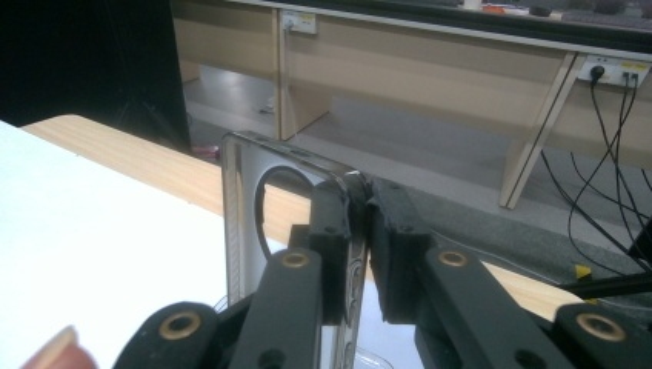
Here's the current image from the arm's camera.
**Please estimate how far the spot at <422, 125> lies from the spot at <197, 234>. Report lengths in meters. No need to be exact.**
Roughly 2.09 m.

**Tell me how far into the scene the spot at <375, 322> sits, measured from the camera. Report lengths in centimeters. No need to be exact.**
It's 26 cm away.

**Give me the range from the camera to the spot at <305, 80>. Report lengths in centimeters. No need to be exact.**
Depth: 165 cm.

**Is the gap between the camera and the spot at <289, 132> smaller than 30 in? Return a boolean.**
false

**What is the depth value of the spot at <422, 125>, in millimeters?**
That's 2223 mm.

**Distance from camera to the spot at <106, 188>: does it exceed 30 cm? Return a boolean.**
true

